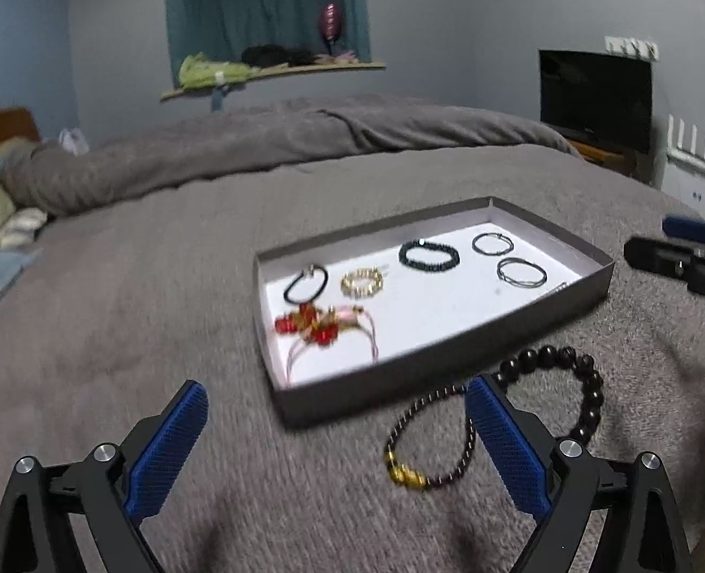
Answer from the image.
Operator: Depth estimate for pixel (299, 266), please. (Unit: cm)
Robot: 33.4cm.
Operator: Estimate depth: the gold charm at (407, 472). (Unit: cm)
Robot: 14.1cm.
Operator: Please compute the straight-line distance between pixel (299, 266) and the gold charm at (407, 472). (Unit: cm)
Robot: 23.7cm.
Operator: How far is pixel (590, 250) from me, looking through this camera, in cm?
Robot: 25.4cm.
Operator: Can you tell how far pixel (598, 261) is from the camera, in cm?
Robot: 24.5cm.
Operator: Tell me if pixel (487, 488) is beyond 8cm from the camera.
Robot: Yes.
